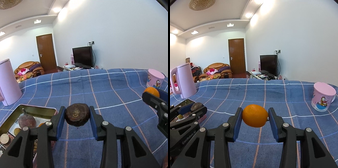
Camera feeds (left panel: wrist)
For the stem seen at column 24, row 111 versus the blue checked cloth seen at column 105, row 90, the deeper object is the blue checked cloth.
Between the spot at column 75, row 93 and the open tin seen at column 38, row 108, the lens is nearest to the open tin seen at column 38, row 108.
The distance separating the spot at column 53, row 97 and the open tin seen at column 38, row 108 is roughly one hundred seventeen millimetres.
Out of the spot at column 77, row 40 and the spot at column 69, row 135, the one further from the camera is the spot at column 77, row 40.
